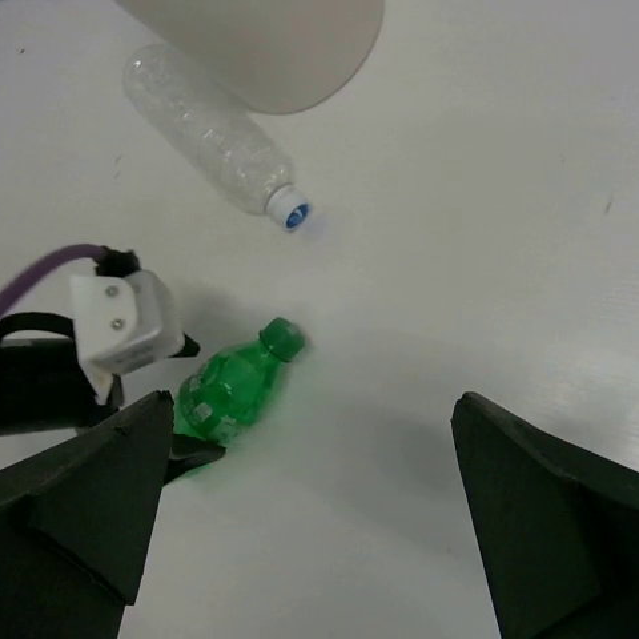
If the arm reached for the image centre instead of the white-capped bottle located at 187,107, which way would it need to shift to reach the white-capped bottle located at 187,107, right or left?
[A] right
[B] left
[B] left
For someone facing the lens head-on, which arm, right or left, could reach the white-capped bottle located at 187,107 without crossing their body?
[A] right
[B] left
[A] right
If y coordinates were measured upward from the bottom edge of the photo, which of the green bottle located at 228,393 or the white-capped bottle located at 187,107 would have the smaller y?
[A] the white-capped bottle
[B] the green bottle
[B] the green bottle
